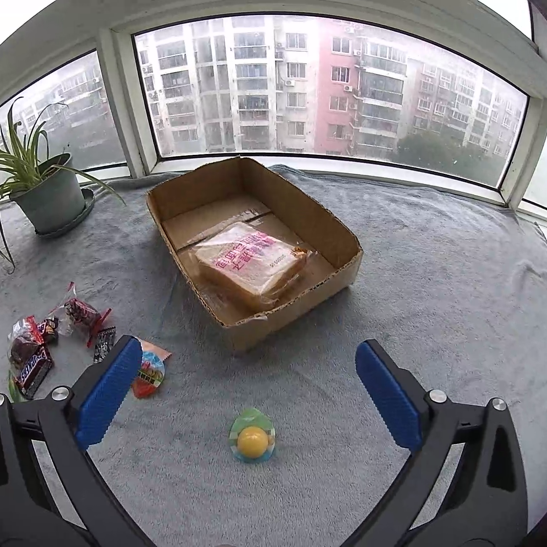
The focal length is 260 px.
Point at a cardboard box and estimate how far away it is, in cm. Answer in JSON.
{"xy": [192, 205], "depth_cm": 39.7}
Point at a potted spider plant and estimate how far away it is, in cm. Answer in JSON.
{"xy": [45, 189], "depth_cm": 32.9}
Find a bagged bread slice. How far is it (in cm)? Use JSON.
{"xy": [244, 261], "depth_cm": 25.9}
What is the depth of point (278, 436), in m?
0.190
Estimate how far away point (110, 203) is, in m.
0.448
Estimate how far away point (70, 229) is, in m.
0.401
